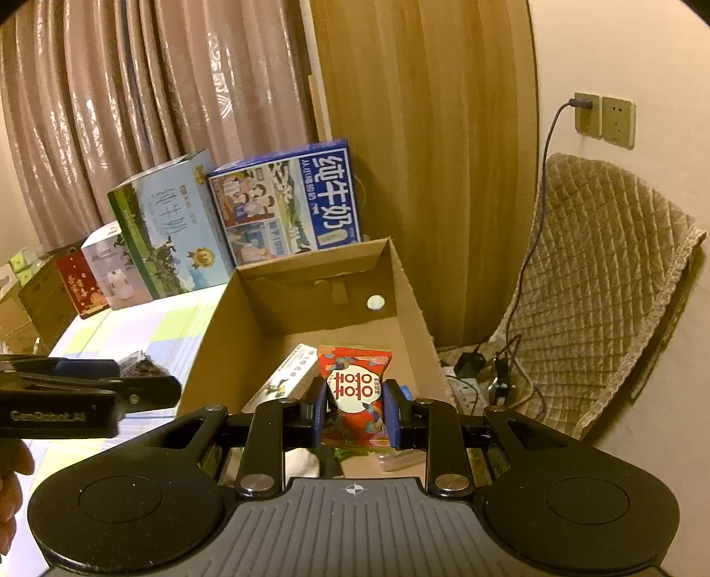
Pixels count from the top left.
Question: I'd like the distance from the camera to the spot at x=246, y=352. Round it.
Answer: About 0.41m.

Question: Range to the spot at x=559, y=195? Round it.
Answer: About 0.57m.

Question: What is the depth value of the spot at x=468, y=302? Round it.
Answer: About 0.92m.

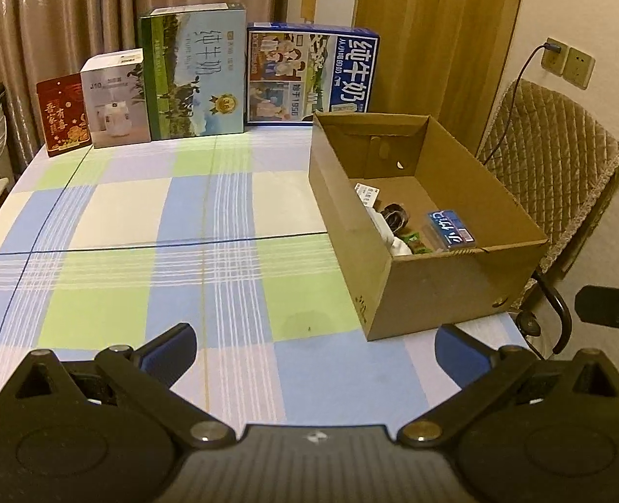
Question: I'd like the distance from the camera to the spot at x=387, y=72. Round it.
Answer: About 0.84m.

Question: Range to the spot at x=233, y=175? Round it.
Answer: About 0.63m.

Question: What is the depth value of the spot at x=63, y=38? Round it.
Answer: About 1.13m.

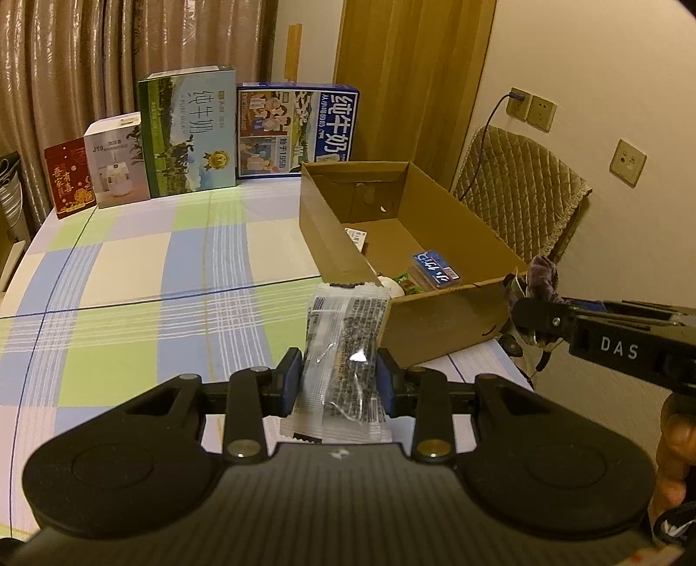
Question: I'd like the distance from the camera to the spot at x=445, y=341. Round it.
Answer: About 0.38m.

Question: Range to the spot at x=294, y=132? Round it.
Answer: About 0.70m.

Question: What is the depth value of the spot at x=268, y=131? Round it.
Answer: About 0.68m.

